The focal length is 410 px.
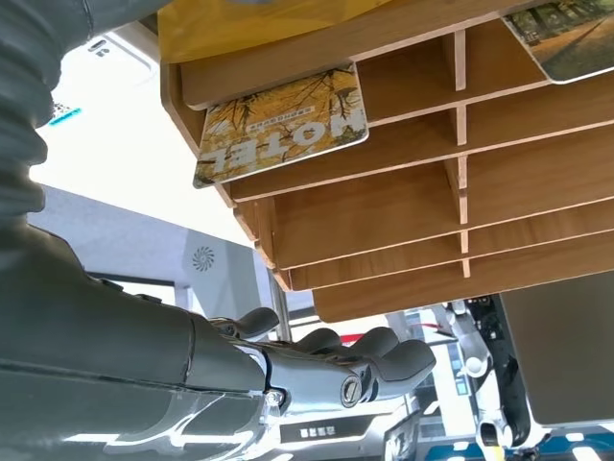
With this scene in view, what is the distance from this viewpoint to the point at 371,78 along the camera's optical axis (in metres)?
0.170

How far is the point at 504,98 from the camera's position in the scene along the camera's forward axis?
0.586 feet

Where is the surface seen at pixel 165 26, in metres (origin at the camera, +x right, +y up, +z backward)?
(-0.056, 0.080, -0.165)

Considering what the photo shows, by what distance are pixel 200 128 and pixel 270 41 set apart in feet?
0.144

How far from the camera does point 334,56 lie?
0.144 metres

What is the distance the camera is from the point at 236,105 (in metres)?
0.152

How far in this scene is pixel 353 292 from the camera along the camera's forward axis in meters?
0.275

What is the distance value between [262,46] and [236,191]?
6.6 cm

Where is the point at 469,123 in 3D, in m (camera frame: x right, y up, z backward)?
(0.071, 0.047, -0.178)

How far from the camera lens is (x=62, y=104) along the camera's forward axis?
212mm

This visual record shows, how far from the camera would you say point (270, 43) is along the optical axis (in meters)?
0.153

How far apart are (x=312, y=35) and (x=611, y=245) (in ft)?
0.710

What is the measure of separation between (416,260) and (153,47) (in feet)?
0.568

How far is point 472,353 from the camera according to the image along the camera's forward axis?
1.782 m

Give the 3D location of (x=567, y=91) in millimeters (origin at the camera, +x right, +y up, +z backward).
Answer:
(111, 59, -171)

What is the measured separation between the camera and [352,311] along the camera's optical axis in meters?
0.272

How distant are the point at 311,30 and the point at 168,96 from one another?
0.188ft
